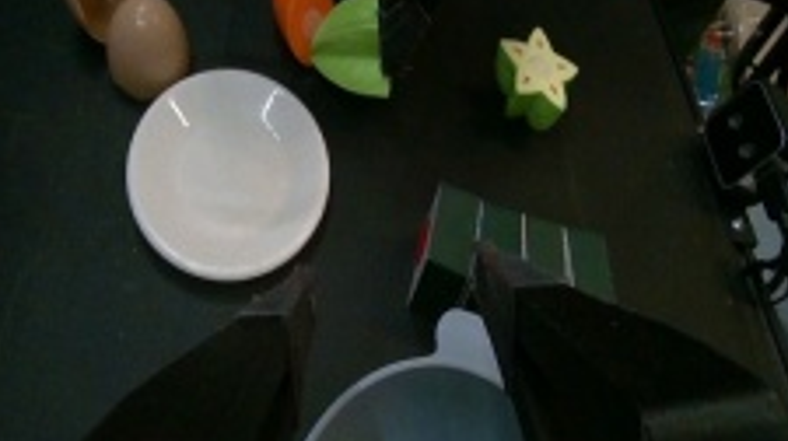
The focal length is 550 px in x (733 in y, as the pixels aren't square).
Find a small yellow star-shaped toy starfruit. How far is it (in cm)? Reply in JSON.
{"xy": [534, 78], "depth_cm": 31.9}
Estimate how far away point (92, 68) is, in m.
0.29
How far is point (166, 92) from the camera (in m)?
0.28
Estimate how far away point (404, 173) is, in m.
0.30
